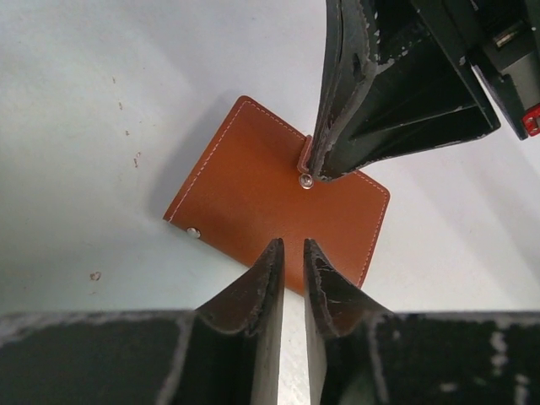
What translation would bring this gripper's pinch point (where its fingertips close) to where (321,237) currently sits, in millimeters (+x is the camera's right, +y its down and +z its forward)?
(18, 0, 42)

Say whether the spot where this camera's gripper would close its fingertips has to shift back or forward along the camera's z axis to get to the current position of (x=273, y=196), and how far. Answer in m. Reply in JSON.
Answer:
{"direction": "forward", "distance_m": 0.038}

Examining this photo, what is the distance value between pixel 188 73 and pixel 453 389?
0.213 metres

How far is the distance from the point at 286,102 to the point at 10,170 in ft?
0.490

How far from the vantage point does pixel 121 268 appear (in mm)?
167

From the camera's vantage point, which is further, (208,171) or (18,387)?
(208,171)

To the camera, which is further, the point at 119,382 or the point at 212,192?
the point at 212,192

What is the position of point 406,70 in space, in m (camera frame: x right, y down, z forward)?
(0.046, -0.044, 0.117)

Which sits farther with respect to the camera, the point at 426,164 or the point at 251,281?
the point at 426,164

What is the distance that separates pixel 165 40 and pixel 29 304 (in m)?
0.152

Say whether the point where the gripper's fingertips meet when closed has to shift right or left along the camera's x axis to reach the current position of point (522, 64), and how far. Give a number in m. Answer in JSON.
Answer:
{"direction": "right", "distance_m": 0.056}

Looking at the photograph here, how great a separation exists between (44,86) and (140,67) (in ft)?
0.153

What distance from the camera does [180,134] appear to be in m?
0.198

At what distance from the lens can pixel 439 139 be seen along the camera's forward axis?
0.464 feet

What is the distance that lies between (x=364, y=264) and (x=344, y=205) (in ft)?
0.112

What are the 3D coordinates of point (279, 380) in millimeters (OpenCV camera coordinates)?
(5, 88, 178)

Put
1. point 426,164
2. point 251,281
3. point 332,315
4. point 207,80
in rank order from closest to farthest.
point 332,315
point 251,281
point 207,80
point 426,164

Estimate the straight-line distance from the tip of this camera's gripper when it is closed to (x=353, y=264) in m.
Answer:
0.058

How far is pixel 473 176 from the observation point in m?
0.288

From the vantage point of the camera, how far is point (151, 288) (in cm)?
16.9

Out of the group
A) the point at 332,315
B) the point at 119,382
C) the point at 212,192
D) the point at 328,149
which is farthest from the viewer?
the point at 212,192

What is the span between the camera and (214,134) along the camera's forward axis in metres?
0.187

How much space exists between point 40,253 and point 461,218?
26.6 cm

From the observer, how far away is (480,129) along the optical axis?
0.131m

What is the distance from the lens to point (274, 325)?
0.086 meters

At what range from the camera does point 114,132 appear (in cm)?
18.5

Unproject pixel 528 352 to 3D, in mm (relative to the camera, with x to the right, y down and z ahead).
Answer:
(22, 13, 29)
